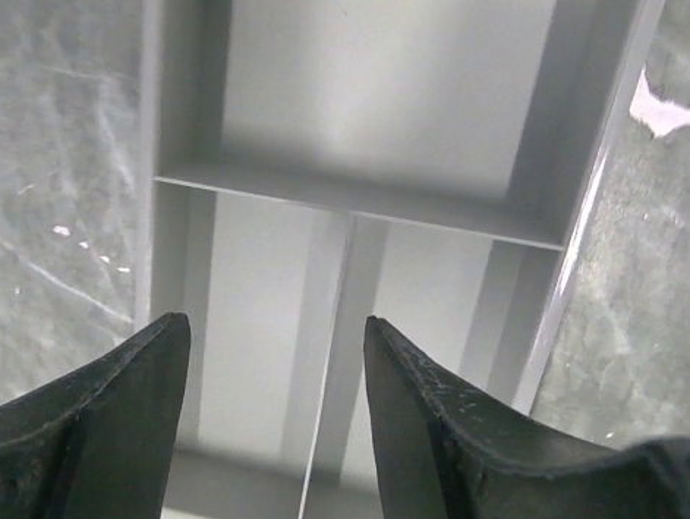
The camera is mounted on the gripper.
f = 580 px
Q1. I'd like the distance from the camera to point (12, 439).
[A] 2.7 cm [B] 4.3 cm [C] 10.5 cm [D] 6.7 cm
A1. [D]

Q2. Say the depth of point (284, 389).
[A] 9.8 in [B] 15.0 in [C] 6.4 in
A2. [A]

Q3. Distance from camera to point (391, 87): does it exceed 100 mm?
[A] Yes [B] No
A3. [A]

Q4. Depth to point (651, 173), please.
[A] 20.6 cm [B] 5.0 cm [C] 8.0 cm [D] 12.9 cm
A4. [A]

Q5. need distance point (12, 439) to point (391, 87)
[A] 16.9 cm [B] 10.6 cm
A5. [A]

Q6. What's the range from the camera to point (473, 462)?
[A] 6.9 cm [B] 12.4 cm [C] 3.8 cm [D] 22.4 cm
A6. [A]

